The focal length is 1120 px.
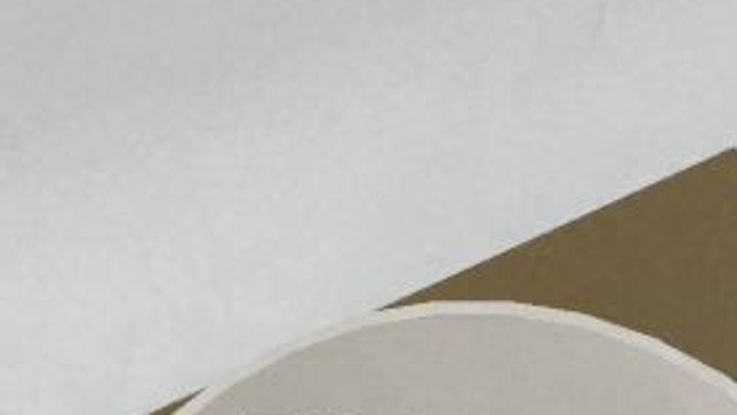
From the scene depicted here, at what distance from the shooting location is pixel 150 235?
0.342m

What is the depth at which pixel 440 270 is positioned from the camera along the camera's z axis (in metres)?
0.326

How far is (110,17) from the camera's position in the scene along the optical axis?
37.6 cm

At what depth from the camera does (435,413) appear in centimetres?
27.6
